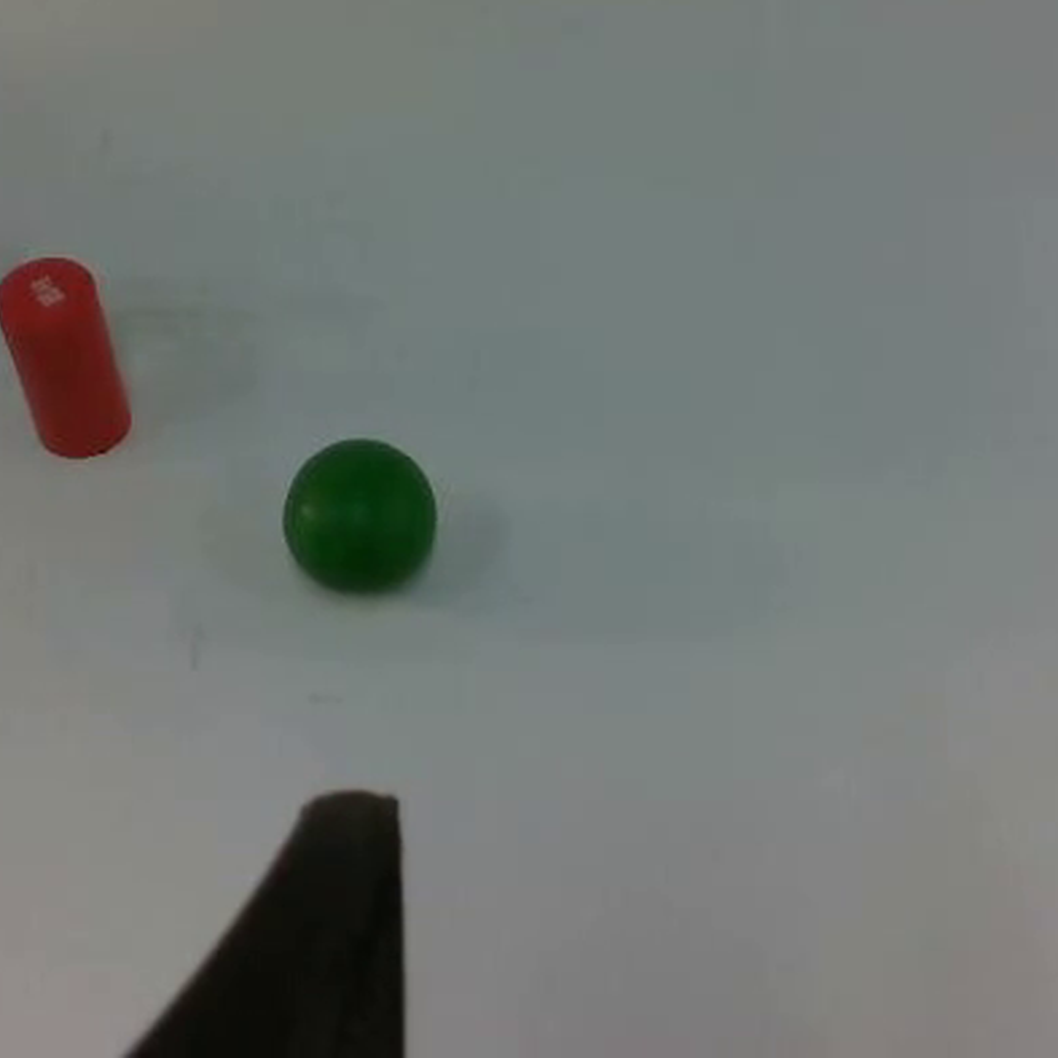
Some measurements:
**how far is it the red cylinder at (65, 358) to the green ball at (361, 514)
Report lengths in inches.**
4 in

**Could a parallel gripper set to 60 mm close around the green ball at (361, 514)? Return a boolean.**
True

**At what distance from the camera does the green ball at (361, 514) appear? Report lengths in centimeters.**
45 cm

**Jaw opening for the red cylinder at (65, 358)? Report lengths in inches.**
1 in

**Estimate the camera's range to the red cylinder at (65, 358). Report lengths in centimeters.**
47 cm

